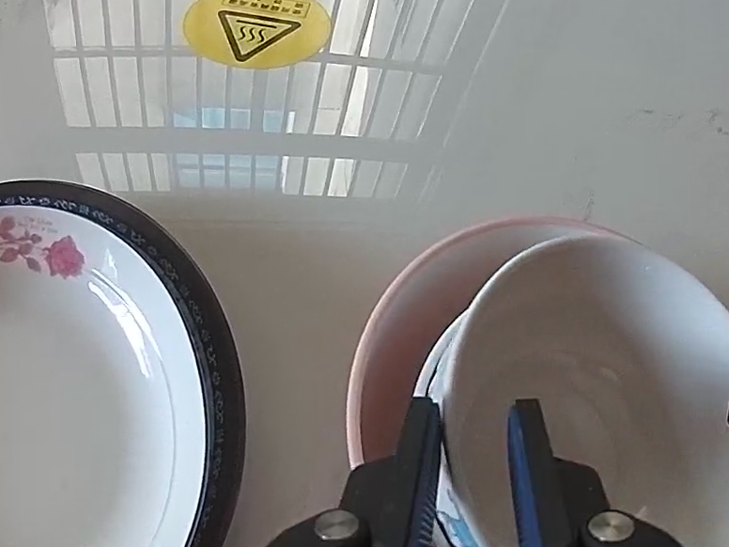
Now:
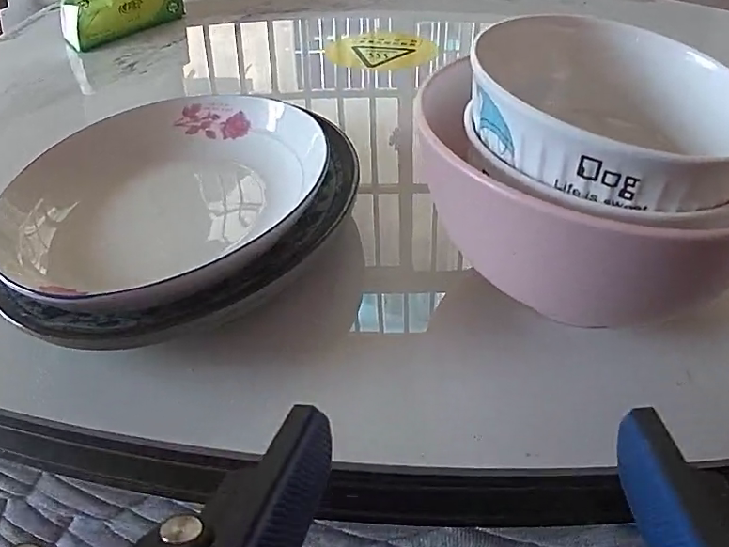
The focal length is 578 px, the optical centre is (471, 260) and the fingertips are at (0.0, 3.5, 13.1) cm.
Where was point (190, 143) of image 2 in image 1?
[9, 278]
